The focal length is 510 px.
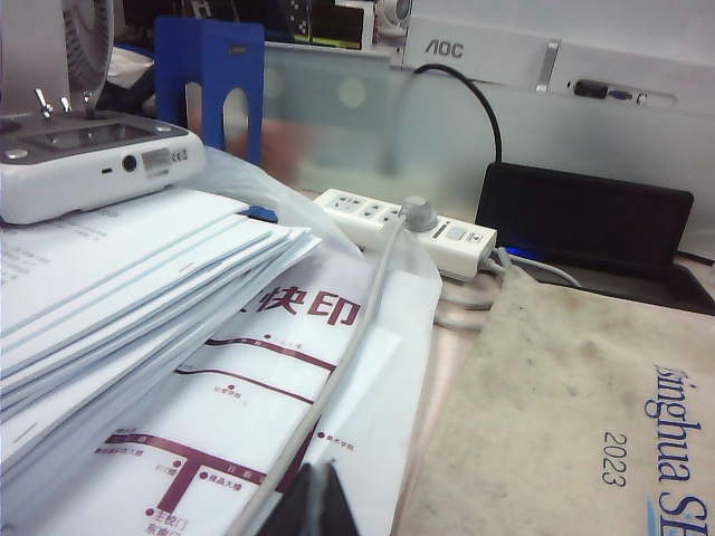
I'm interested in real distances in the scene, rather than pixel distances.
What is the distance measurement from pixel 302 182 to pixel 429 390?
0.408 meters

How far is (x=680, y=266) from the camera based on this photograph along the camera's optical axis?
0.585 metres

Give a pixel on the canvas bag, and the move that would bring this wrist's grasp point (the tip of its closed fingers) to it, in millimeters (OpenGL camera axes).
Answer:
[559,392], offset (138, -45, -247)

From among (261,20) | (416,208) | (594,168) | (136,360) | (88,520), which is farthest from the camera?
(261,20)

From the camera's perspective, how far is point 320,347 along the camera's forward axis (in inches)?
13.25

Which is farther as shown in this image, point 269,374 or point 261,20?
point 261,20

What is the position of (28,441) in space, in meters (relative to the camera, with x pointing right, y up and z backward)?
(-0.140, -0.071, -0.210)

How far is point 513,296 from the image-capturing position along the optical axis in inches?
16.50

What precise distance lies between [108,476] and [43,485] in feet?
0.089

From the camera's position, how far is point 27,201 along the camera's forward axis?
12.69 inches

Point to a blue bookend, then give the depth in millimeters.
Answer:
[208, 85], 508 millimeters

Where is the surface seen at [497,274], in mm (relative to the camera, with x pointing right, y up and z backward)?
(128, -5, -498)

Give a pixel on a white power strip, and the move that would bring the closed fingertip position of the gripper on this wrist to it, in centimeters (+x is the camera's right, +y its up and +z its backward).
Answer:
(456, 246), offset (9.3, 6.0, -38.2)

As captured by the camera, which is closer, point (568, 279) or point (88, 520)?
point (88, 520)

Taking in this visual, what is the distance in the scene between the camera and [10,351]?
23.5cm

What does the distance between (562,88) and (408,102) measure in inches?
10.39

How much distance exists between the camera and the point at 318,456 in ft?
0.885

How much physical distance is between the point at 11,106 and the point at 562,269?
601 millimetres

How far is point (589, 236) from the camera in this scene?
1.944ft

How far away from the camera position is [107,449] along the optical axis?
0.819 ft
